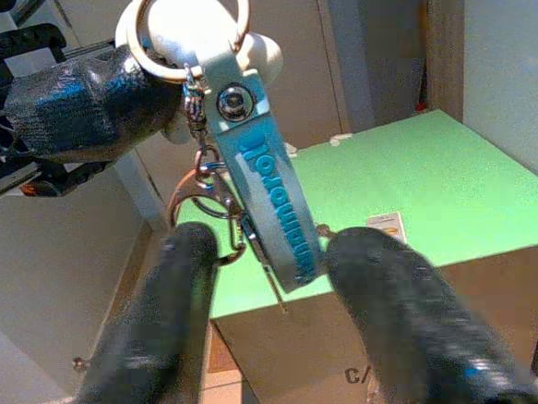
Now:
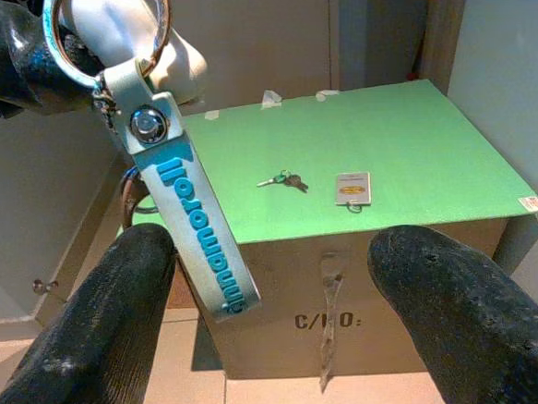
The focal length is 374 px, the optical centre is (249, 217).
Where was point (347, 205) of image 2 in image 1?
hidden
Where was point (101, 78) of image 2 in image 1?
moved
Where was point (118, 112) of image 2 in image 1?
moved
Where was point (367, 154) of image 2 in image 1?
[393, 194]
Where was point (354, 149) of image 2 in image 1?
[379, 190]
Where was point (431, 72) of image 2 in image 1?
[441, 101]
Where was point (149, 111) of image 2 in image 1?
moved
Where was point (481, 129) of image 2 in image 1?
[507, 152]
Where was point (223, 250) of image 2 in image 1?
moved
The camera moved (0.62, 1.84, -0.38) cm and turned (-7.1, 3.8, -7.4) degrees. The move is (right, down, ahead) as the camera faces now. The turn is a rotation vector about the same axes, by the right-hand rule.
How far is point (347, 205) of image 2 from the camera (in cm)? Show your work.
Same point in image 1: hidden, so can't triangulate
Estimated depth ≈ 54.2 cm
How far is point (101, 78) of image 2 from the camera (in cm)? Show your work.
Same point in image 1: it moved, so can't triangulate
Estimated depth ≈ 7.8 cm
